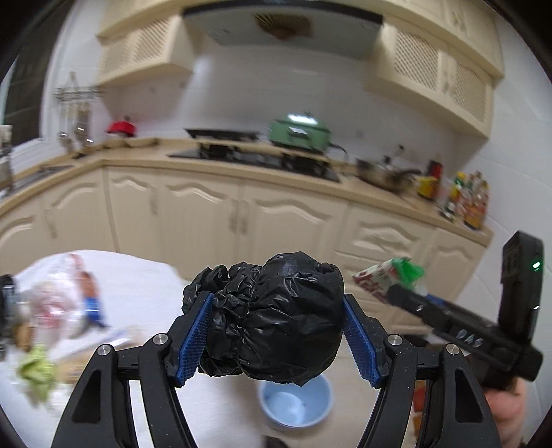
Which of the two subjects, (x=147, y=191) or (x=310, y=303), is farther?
(x=147, y=191)

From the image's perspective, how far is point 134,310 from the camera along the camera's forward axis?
9.66 inches

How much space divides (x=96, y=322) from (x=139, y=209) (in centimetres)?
87.1

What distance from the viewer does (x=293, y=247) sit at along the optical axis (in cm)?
88.5

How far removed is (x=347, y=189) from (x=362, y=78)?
81.1 centimetres

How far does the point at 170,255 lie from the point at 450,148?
1805 millimetres

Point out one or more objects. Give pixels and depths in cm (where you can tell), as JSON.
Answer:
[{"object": "stove", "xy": [255, 155], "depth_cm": 89.7}, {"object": "green scrap", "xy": [36, 372]}, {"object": "crumpled black plastic bag", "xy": [273, 317], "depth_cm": 9.4}, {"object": "light blue bin", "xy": [293, 403]}, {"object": "blue wrapper", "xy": [91, 303], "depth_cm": 21.5}, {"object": "white round table", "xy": [138, 276], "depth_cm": 30.3}]

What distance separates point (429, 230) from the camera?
2.445 feet

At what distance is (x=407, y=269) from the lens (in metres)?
0.187

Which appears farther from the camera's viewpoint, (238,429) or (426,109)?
(426,109)

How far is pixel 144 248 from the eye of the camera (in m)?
1.039

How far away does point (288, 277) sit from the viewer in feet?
0.336

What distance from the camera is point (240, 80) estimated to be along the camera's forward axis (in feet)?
3.443

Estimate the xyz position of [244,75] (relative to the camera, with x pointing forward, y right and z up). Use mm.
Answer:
(1029, -192, 994)

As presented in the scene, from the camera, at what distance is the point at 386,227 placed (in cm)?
77.4

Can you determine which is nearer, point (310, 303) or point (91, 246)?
point (310, 303)

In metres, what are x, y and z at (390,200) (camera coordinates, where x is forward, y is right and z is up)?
(0.732, 0.420, 0.155)

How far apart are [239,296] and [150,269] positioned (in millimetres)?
284
